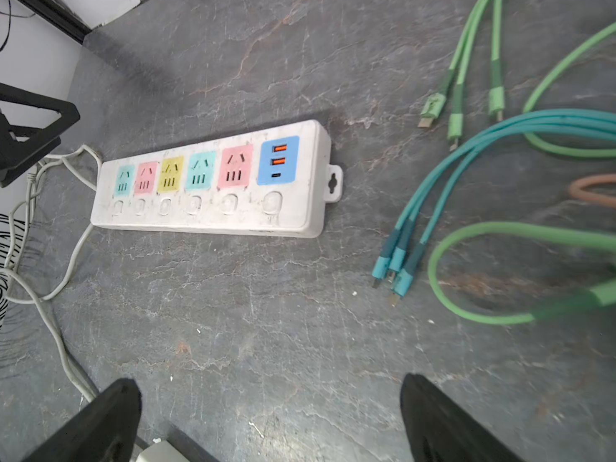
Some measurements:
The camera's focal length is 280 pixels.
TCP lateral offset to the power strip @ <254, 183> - Left by 0.01m
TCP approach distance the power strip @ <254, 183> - 0.15m
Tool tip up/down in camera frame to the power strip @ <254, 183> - Up
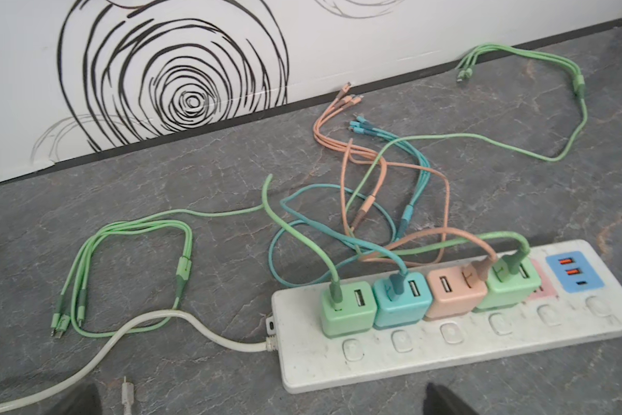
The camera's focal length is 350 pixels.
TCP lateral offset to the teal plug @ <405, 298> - Right by 0.11m
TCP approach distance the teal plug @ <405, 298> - 0.14m
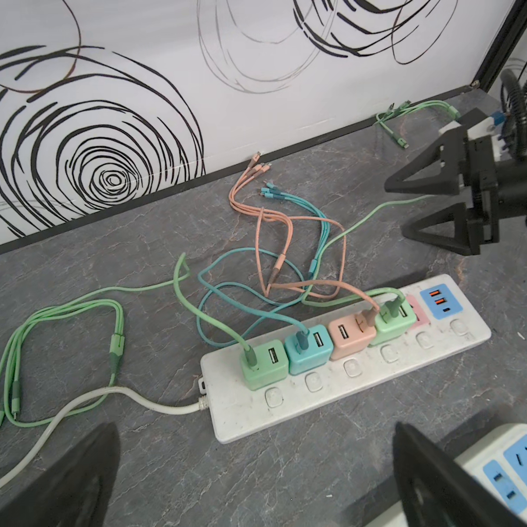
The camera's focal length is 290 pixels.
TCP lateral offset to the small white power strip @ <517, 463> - Right by 0.23m
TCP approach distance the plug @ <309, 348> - 0.14m
